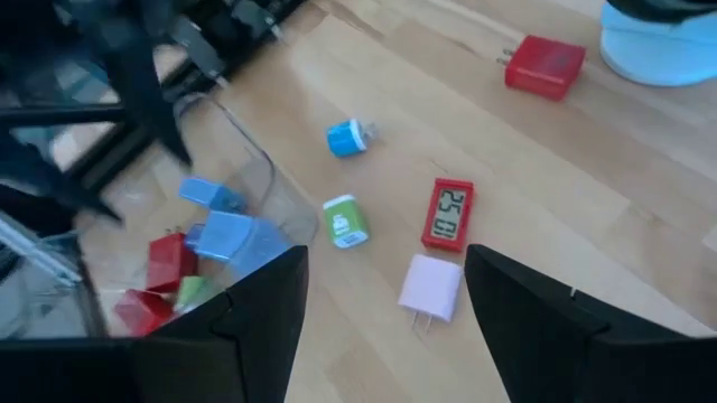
Question: Which is positioned farther from the gripper's fingertips, the pink charger or the red block @ 546,62?
Answer: The red block

Question: vertically in the picture, does the grey digit display go down or up to reach the pink charger?
Answer: Down

Question: Would a 30 centimetres advance of the gripper push its fingertips past the spot where they're even with the grey digit display? (Y/N)
Answer: Y

Question: To avoid the grey digit display, does the gripper go right or left?
Answer: Left

